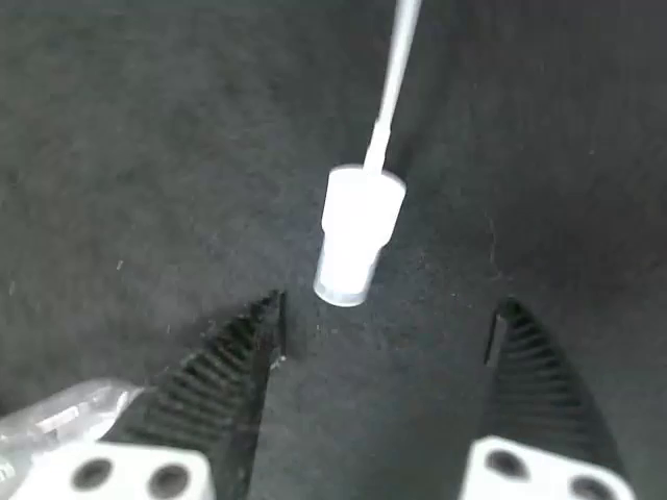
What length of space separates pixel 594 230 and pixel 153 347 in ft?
0.54

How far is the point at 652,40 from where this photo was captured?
13.4 centimetres

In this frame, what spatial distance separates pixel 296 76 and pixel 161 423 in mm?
104

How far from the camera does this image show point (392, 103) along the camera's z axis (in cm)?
14.5

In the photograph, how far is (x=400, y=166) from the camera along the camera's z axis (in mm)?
152

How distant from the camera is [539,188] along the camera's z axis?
151mm

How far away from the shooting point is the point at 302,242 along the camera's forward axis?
164 mm

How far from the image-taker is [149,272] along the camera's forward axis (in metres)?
0.17

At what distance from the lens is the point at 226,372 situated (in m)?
0.10

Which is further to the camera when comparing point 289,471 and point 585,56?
point 289,471

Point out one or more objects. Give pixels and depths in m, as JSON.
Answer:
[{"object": "bench", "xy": [157, 136], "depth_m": 0.155}]

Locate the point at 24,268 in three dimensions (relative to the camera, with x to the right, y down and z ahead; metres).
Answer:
(-0.112, 0.009, 0.176)

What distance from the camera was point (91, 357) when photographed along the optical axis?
0.19 metres

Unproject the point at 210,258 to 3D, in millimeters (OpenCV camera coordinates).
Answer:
(-42, 5, 170)

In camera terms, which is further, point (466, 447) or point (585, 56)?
point (466, 447)

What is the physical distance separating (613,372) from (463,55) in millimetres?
125

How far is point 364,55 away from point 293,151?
0.04 metres
